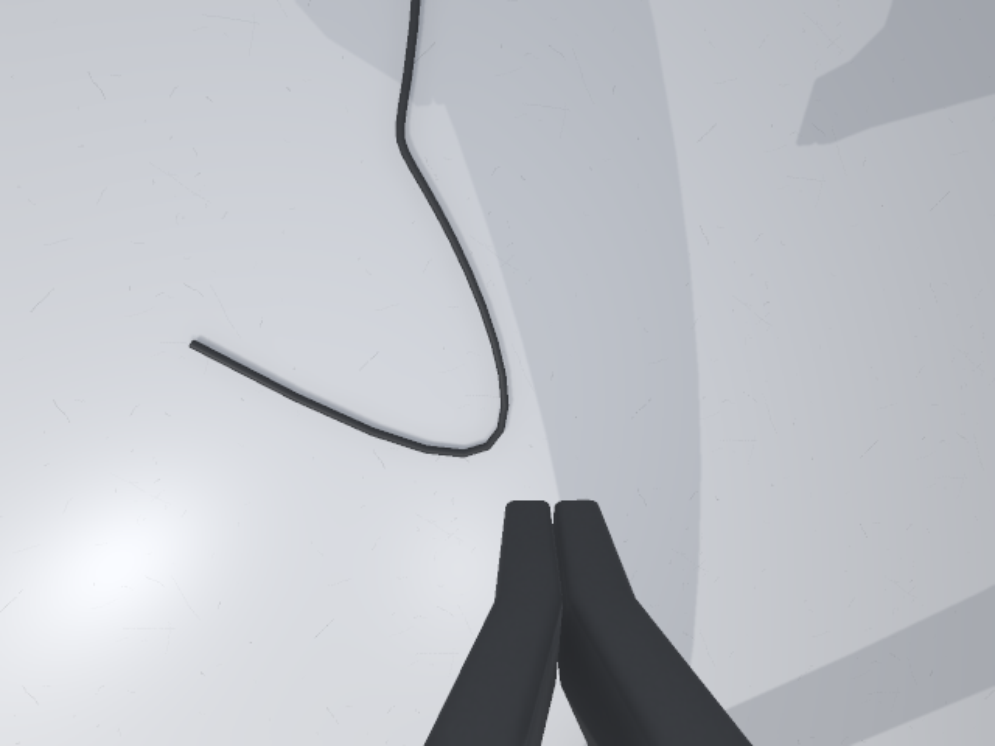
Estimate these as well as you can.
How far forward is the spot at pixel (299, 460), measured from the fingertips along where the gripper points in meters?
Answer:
0.157m along the approach axis.
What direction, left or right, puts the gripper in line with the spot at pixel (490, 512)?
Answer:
Going by the photo, left.
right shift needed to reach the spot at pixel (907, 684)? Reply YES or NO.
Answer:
YES
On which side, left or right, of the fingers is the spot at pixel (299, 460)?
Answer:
Hmm, left.
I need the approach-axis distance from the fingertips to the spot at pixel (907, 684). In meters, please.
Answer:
0.145m in the pointing direction.
